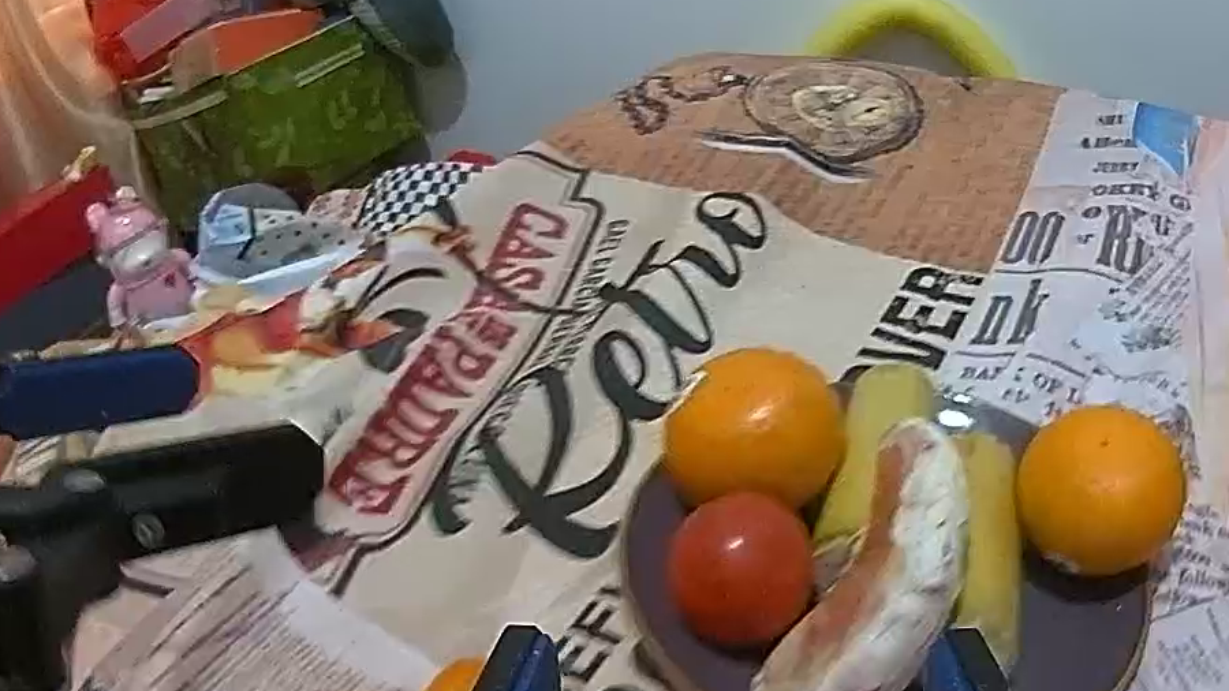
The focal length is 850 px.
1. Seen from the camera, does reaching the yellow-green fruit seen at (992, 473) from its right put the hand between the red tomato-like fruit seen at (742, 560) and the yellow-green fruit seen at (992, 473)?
no
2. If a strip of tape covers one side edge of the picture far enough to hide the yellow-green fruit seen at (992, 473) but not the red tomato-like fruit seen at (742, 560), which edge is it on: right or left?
right
